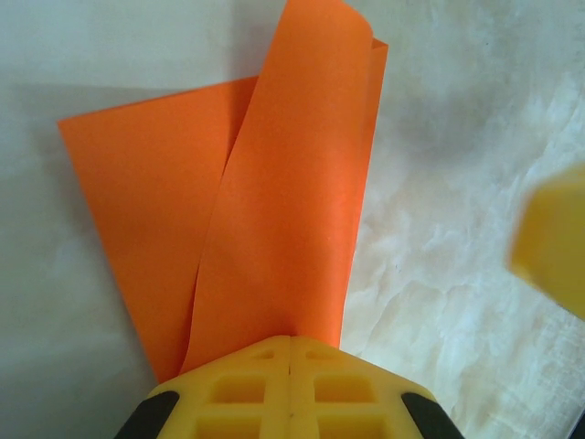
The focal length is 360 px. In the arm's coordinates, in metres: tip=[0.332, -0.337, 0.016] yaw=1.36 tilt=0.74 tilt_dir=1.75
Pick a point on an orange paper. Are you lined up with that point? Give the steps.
Orange paper: at (224, 187)
Spot straight below the gripper: (284, 350)
Offset right in the image: about -0.018 m
Offset up in the image: about 0.044 m
Image right, in the arm's axes = (cos(yaw), sin(yaw)) = (cos(1.36), sin(1.36)) = (0.209, 0.978)
Image up, in the arm's axes = (-sin(yaw), cos(yaw)) = (-0.978, 0.209)
Move = offset right * image right + offset up * image up = -0.018 * (0.209, 0.978) + 0.044 * (-0.978, 0.209) = (-0.047, -0.008) m
New position = tip + move = (0.332, -0.337) + (-0.047, -0.008) = (0.285, -0.345) m
Length of the move = sqrt((-0.047)^2 + (-0.008)^2) = 0.048 m
Lined up (within 0.02 m)? 0.048 >= 0.02, so no
